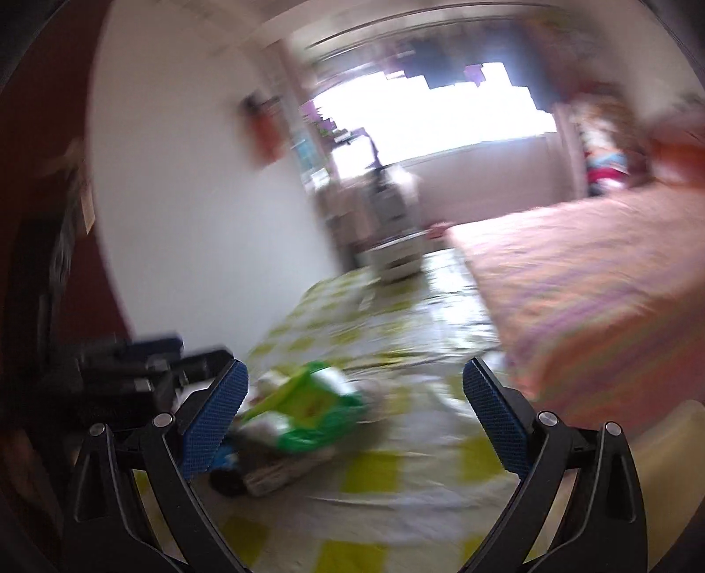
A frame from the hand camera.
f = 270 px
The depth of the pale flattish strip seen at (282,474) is 22 cm.
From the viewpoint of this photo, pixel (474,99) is 211 cm away.
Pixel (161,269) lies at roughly 63 cm from the camera.
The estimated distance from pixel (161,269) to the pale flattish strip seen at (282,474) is 67 cm.
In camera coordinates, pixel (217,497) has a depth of 21 cm.
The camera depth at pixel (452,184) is 246 cm.
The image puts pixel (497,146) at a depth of 221 cm.
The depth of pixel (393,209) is 213 cm.
